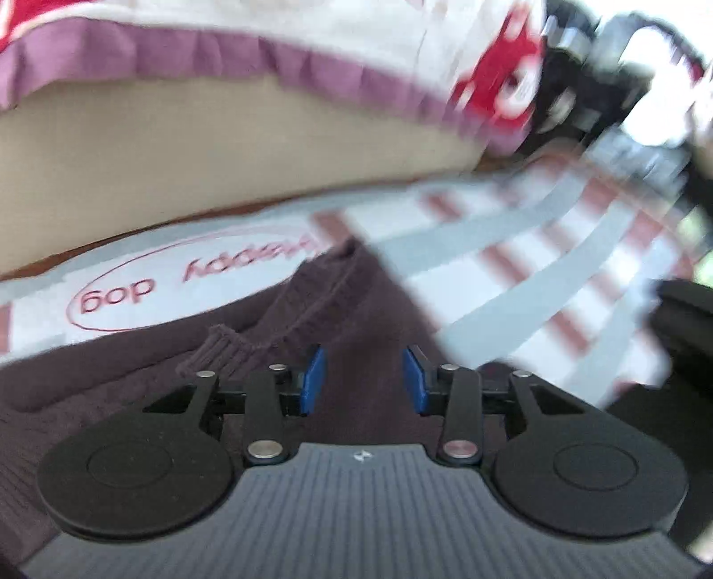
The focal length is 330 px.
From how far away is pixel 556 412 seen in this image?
7.6cm

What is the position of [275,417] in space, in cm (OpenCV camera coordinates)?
(-2.0, 3.3, 7.4)

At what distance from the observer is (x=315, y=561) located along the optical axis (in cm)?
3.5

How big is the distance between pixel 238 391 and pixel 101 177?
304mm

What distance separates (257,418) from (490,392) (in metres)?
0.066

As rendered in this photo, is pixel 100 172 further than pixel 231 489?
Yes

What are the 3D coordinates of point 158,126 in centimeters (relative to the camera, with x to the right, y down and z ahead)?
(-19.8, -15.5, 25.6)

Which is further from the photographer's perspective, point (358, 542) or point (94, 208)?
point (94, 208)

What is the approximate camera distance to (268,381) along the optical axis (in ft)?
0.308

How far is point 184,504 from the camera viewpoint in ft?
0.138

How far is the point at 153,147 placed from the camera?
26.6 centimetres

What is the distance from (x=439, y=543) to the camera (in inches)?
1.49

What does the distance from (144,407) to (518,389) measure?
0.106 meters

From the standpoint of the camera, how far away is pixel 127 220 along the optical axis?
29.4cm

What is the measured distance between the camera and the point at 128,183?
27.1 cm

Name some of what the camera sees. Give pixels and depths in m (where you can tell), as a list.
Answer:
- beige headboard [178,147]: 0.287 m
- striped bed sheet [513,276]

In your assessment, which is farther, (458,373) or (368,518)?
(458,373)

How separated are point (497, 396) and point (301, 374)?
63 mm
